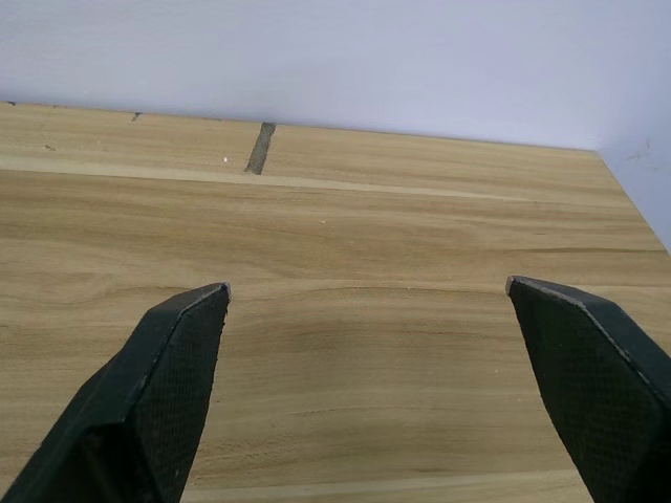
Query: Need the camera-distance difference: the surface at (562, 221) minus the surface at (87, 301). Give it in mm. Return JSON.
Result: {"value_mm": 81}
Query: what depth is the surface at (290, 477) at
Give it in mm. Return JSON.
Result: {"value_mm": 141}
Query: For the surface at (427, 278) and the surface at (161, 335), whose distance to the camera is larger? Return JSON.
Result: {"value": "surface at (427, 278)"}
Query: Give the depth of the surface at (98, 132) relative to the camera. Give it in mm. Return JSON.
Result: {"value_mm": 247}
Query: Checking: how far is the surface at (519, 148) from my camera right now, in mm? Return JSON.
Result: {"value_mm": 305}
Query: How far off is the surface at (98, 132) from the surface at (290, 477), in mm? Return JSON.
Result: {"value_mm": 226}
